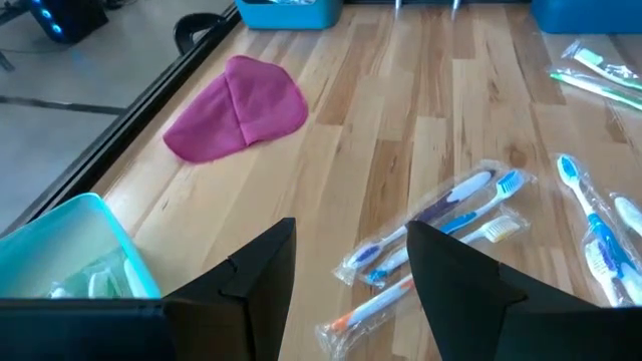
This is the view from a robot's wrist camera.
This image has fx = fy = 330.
how much further does the gripper need to advance to be level with the blue-and-white toothbrush @ <620, 265> Answer: Something like 11.8 cm.
Lining up with the blue-and-white toothbrush @ <620, 265> — what's the left/right and up/down move for the gripper? Answer: It needs 22.1 cm right and 9.0 cm down.
